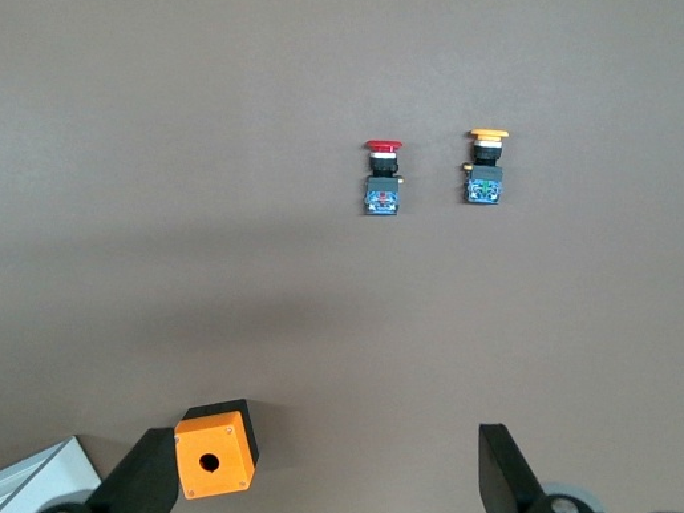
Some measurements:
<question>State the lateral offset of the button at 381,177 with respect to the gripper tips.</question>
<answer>Maybe 0.036 m right.</answer>
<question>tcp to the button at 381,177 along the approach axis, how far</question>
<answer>The button at 381,177 is 0.387 m ahead.</answer>
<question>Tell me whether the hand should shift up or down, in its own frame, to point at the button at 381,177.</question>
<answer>You'd move up.</answer>
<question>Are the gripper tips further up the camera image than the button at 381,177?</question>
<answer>No.</answer>
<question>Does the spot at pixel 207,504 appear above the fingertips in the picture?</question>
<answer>No.</answer>
